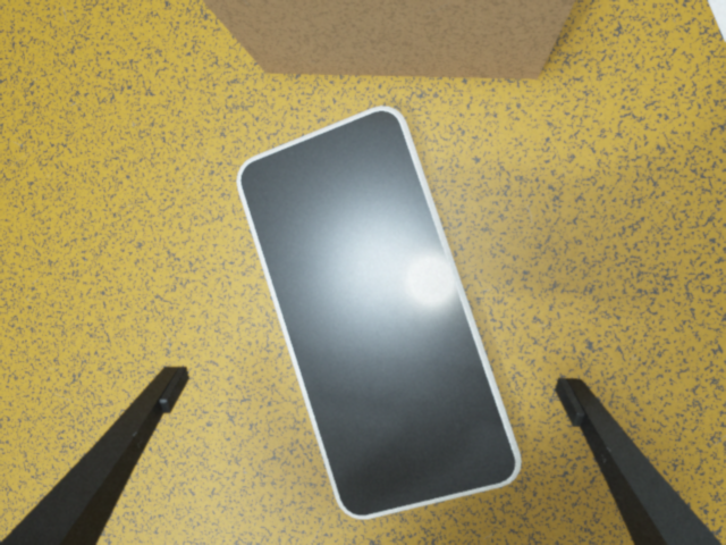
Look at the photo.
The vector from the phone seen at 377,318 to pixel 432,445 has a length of 2.0 inches.
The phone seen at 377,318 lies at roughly 6.4 inches from the camera.
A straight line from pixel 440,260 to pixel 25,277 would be 7.3 inches long.
